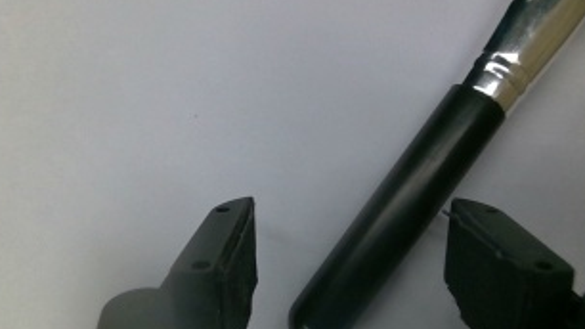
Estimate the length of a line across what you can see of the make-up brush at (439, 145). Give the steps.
True size ≈ 1.6 cm
Opposite edges: (420, 130), (469, 167)
Size in pixels = √((469 - 420)² + (167 - 130)²) = 61 px
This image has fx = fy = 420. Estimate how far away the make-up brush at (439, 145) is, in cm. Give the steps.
Depth = focal length · true size / size in pixels = 420 · 1.6 / 61 = 11.0 cm
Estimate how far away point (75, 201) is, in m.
0.138
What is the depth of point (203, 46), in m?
0.136
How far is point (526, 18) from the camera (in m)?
0.103
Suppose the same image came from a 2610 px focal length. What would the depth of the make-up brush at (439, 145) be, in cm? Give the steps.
Depth = focal length · true size / size in pixels = 2610 · 1.6 / 61 = 68.5 cm
